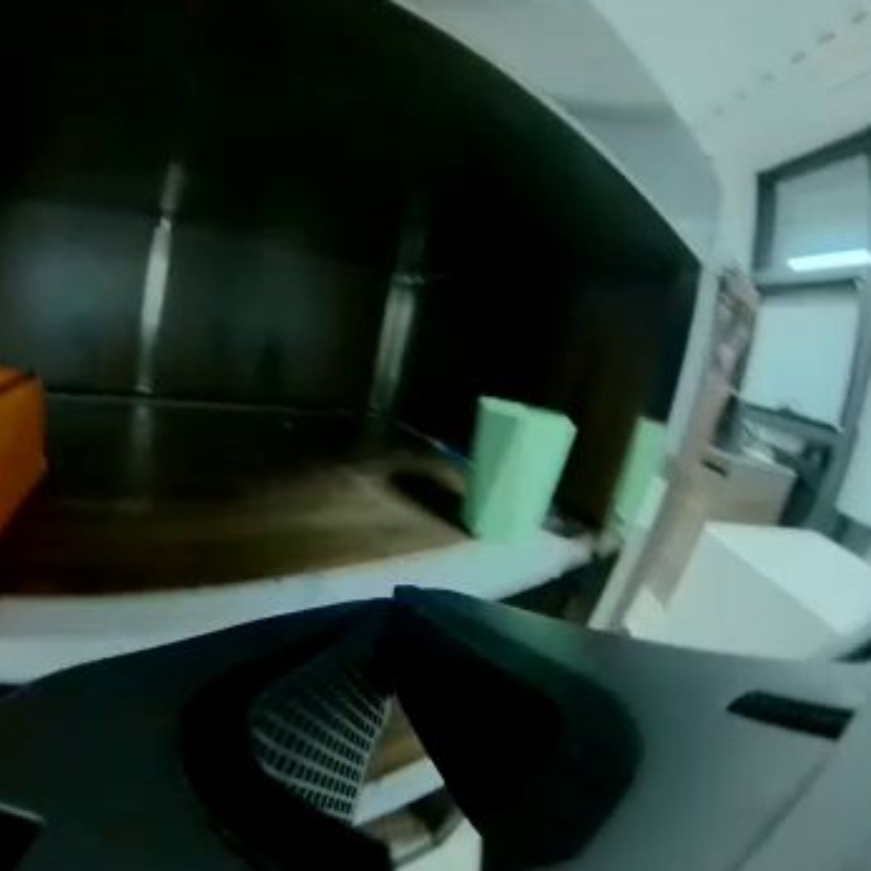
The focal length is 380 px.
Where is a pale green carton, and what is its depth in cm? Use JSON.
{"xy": [520, 468], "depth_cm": 23.2}
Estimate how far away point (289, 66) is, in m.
0.119
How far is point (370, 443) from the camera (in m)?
0.451
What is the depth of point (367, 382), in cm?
60.9
